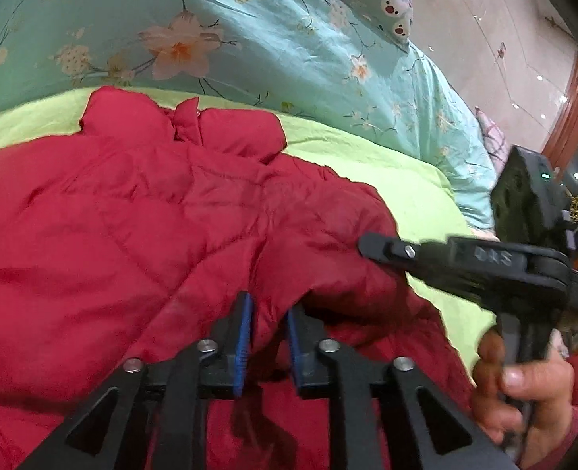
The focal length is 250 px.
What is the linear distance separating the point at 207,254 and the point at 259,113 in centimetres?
21.5

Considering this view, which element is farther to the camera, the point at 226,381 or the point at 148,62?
the point at 148,62

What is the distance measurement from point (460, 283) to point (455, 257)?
1.3cm

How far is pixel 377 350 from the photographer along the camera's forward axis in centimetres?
14.9

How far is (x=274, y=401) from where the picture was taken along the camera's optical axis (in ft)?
0.385

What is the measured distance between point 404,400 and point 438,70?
0.783 metres

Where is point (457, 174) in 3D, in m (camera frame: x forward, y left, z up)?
(0.598, -0.512, 0.180)

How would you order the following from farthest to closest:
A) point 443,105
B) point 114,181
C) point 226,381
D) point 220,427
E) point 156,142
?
1. point 443,105
2. point 156,142
3. point 114,181
4. point 220,427
5. point 226,381

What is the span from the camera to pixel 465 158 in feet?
1.913

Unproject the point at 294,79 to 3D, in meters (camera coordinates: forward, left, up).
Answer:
(0.308, -0.013, 0.227)

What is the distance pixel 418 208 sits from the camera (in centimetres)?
42.1

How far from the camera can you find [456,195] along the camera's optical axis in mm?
626

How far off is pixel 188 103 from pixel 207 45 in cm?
8.6

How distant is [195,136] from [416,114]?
1.767 feet

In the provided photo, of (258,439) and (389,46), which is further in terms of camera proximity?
(389,46)

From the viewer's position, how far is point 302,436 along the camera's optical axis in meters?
0.106

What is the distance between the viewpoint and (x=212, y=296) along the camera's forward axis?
0.365ft

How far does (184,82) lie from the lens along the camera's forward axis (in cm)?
25.6

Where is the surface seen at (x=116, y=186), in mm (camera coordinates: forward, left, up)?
(131, 113, 33)

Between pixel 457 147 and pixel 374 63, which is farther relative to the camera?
pixel 457 147

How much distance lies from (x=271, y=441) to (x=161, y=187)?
0.170m

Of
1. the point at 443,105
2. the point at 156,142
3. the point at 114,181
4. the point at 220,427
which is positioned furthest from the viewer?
the point at 443,105

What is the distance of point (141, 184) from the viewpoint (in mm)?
141
